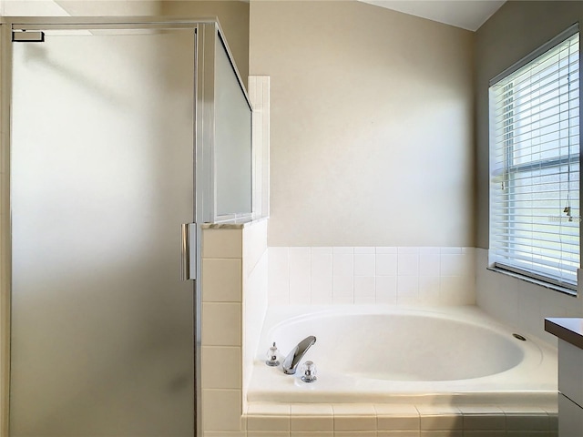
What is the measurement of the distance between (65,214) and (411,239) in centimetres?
192

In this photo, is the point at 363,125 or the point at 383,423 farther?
the point at 363,125

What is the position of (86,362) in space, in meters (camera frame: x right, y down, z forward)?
(-0.71, 0.50, 1.20)

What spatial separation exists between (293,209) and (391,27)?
1.36 meters

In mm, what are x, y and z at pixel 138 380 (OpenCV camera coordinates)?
(-527, 559, 1196)

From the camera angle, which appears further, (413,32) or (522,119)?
(413,32)

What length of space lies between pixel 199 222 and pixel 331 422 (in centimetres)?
78

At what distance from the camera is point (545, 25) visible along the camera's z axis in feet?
5.34

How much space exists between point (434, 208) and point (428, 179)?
0.63ft

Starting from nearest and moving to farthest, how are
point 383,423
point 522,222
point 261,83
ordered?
point 383,423 → point 522,222 → point 261,83

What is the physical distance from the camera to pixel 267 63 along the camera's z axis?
2.29m

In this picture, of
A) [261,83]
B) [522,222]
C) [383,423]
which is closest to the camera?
[383,423]

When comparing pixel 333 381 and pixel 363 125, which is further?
pixel 363 125

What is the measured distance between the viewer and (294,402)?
1169mm

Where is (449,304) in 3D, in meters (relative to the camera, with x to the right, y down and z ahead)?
(1.05, 0.57, 2.29)

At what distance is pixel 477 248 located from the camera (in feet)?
7.44

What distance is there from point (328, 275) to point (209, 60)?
1535mm

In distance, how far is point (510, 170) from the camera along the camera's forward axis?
198 centimetres

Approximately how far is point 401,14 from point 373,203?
4.13 feet

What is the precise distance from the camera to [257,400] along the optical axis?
1166 millimetres

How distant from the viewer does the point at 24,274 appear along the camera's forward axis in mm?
1214

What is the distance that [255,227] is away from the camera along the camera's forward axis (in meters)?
1.49

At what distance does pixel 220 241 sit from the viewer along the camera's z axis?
109 centimetres
